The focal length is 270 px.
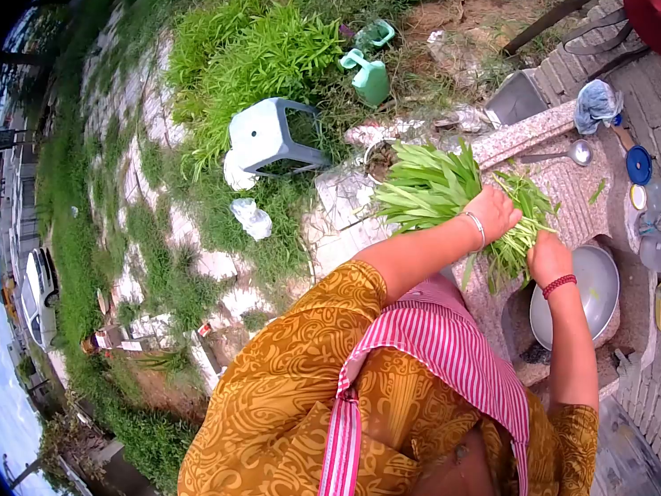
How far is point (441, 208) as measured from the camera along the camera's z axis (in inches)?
16.42

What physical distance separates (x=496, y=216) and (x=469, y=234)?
0.232 ft

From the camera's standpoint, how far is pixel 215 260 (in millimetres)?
1739

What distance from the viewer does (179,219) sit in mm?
1834

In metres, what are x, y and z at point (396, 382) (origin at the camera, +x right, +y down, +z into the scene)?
(0.049, 0.104, 0.189)

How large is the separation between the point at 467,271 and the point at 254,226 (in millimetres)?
1210

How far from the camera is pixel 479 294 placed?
0.463 m

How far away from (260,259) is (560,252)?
1.475 m

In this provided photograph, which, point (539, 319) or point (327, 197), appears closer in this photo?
point (539, 319)

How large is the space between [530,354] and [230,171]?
1607 millimetres

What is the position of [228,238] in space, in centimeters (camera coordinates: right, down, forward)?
(-63.1, -6.0, 160.3)

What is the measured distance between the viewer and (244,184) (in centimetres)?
141.4

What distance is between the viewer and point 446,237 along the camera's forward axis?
34.4cm

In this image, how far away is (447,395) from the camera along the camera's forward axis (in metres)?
0.185

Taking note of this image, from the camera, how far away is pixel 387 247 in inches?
12.38

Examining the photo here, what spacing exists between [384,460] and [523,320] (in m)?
0.695

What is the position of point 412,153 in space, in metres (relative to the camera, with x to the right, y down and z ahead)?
(0.142, -0.171, 0.450)

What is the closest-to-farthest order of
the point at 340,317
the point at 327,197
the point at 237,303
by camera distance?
1. the point at 340,317
2. the point at 327,197
3. the point at 237,303

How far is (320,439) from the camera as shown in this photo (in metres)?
0.139

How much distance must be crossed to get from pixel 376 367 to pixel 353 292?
78 mm

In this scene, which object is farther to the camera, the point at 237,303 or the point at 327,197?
the point at 237,303

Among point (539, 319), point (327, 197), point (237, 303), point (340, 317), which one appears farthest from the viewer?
point (237, 303)

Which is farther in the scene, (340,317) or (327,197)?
(327,197)
